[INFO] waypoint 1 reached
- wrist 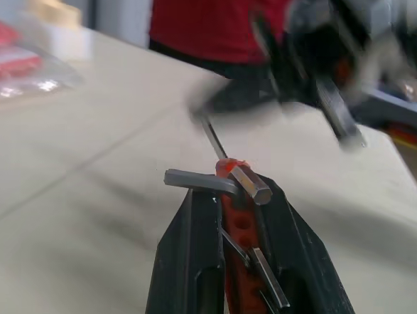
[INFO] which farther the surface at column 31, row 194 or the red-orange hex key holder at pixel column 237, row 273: The surface at column 31, row 194
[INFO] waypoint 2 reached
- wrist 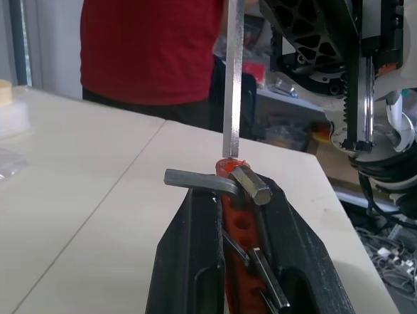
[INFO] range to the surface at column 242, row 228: 75 mm
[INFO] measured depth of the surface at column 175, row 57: 720 mm
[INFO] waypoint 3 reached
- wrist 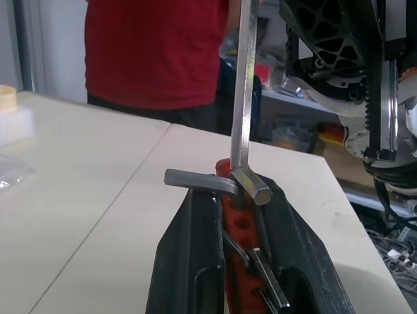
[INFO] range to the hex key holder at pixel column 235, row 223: 76 mm
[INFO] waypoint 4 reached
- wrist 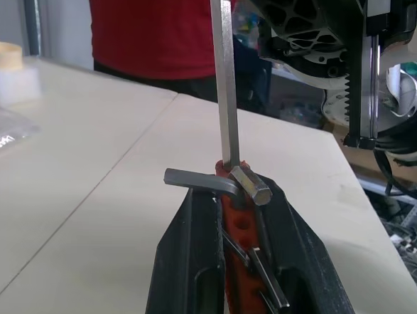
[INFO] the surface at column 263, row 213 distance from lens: 72 mm
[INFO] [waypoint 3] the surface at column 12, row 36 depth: 831 mm
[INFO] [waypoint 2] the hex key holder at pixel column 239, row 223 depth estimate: 76 mm
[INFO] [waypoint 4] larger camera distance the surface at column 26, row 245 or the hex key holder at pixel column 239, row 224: The surface at column 26, row 245
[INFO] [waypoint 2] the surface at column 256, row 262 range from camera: 63 mm
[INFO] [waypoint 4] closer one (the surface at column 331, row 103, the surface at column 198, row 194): The surface at column 198, row 194
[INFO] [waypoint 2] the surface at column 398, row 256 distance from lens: 1324 mm
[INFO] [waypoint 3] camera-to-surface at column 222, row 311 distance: 60 mm
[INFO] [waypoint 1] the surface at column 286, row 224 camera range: 69 mm
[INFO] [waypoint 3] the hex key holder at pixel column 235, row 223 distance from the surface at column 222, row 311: 23 mm
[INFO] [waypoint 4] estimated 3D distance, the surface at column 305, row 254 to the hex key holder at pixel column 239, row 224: 19 mm
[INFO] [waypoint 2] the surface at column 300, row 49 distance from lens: 116 mm
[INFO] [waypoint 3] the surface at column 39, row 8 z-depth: 847 mm
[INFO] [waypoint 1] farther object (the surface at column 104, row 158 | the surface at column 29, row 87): The surface at column 29, row 87
